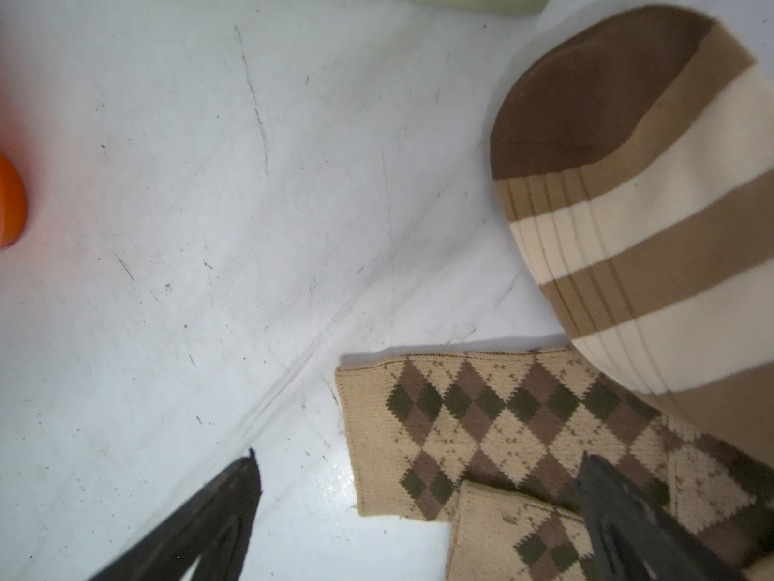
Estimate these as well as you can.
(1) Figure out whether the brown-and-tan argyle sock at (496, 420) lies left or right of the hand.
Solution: right
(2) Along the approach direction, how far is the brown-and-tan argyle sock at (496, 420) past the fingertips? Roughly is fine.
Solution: approximately 4 centimeters
